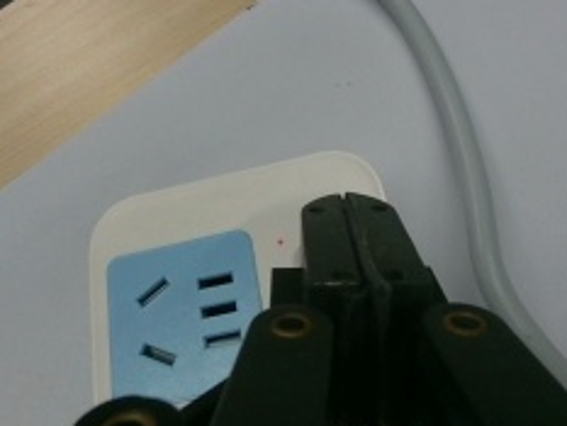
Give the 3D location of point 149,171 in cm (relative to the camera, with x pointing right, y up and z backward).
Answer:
(-4.1, 1.3, -16.5)

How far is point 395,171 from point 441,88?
1.13 inches

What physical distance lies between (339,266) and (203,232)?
0.161ft

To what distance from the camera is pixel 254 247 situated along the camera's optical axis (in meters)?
0.118

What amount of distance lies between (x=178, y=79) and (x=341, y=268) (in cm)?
11.8

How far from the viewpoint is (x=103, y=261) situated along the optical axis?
124 millimetres

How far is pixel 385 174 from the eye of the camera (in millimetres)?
152

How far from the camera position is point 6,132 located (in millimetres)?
209

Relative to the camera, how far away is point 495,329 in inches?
2.71

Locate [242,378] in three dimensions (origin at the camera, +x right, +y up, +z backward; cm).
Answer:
(-0.5, -1.9, -6.2)

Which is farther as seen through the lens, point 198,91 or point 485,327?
point 198,91

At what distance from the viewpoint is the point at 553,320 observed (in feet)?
0.427

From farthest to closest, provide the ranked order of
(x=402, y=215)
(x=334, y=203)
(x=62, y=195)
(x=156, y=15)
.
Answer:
1. (x=156, y=15)
2. (x=62, y=195)
3. (x=402, y=215)
4. (x=334, y=203)

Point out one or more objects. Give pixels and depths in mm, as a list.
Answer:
- white power strip (154,230): 124 mm
- wooden strip (8,93): 216 mm

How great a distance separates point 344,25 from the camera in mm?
173

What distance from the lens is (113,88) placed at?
0.209 m

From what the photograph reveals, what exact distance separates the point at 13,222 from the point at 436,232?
0.129m

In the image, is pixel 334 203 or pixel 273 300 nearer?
pixel 273 300
